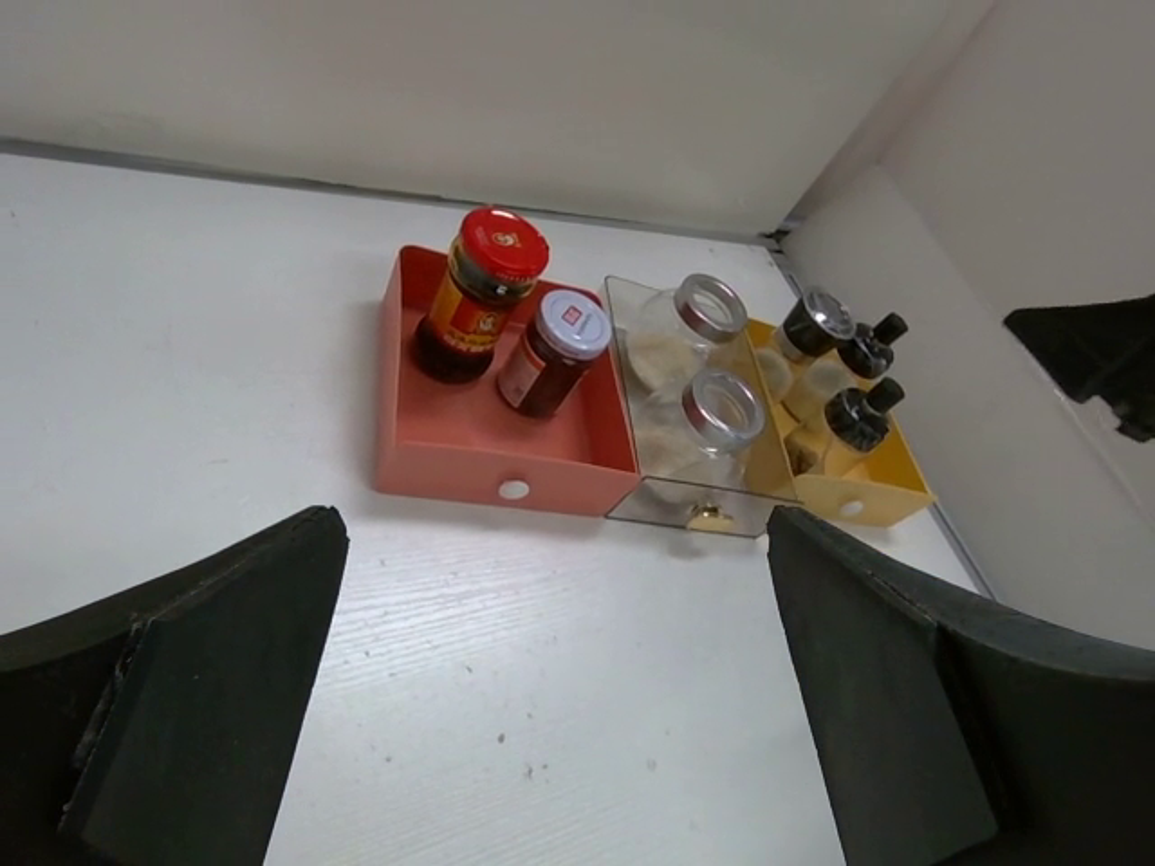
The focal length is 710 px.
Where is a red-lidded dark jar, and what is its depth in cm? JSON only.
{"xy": [498, 257], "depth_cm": 47.5}
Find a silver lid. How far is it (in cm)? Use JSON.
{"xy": [708, 305], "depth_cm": 61.3}
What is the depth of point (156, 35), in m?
0.498
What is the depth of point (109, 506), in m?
0.406
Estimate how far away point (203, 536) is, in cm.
42.1
